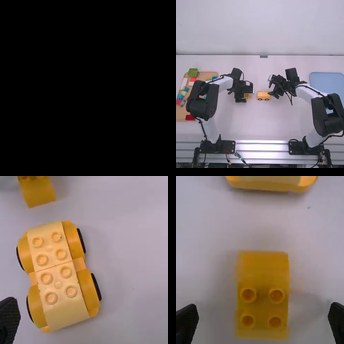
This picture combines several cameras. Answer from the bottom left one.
* **range to the toy car at <67, 302>:** 14.7 cm
* **left or right the toy car at <67, 302>:** Left
